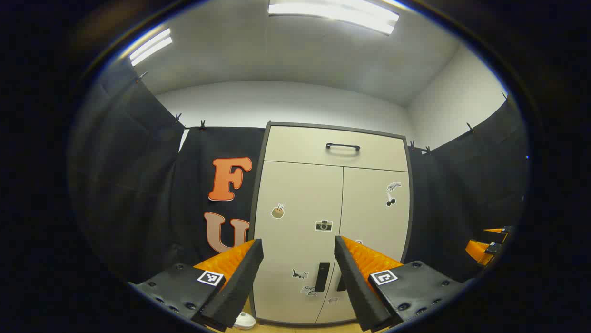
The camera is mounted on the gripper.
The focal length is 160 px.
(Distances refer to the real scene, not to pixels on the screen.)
Prompt: distance from pixel [204, 145] to pixel [407, 134]?
Response: 2.42 metres

Prompt: Compute the depth of the cabinet at [333, 220] in camera coordinates.
Response: 0.41 metres

Prompt: Can you estimate how far pixel [227, 123] is from the cabinet at [333, 220]?
Response: 1.86 metres

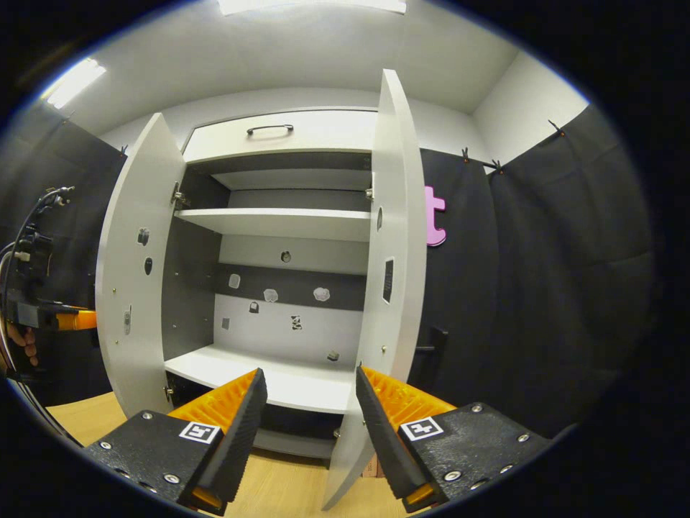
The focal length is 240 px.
Prompt: distance from pixel [267, 93] to pixel [443, 301]?
Response: 2.27 metres

Prompt: Compute the depth of pixel [226, 100] in camera coordinates.
Response: 1.48 metres

Prompt: Can you estimate how far pixel [205, 408] is from pixel [179, 158]?
Response: 0.64 metres

